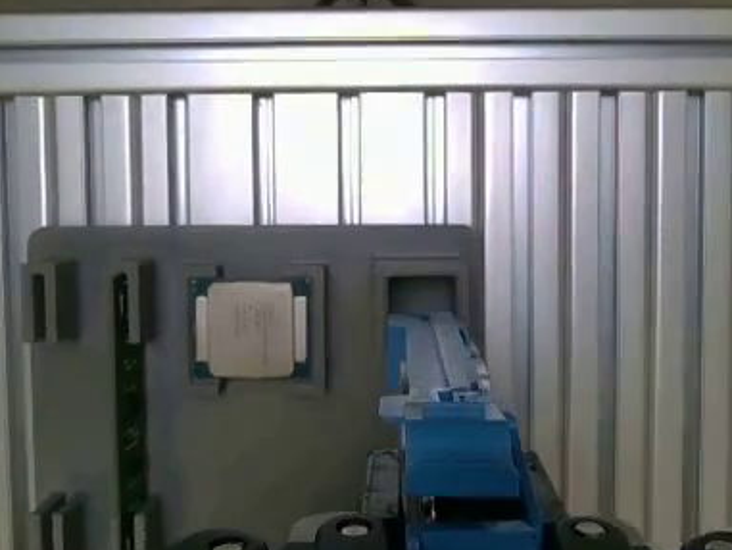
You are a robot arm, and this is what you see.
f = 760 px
The distance between the lens and the surface at 352,533 is 108 mm.
The straight-line distance between the surface at 97,166 and the surface at 615,300 is 248 mm.
The surface at 588,389 lies at roughly 349 mm from the camera.
